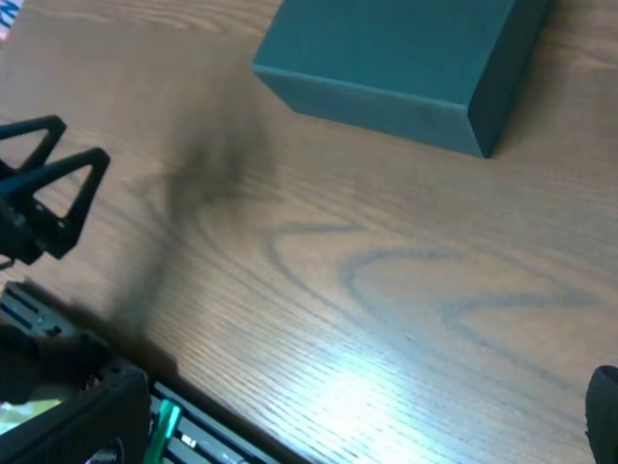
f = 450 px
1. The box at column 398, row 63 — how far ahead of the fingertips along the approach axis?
27.5 cm forward.
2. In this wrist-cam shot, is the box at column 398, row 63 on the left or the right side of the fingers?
It's right for the box at column 398, row 63.
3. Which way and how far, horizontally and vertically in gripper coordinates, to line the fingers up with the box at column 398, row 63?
It's 2.5 cm right and 5.2 cm up.
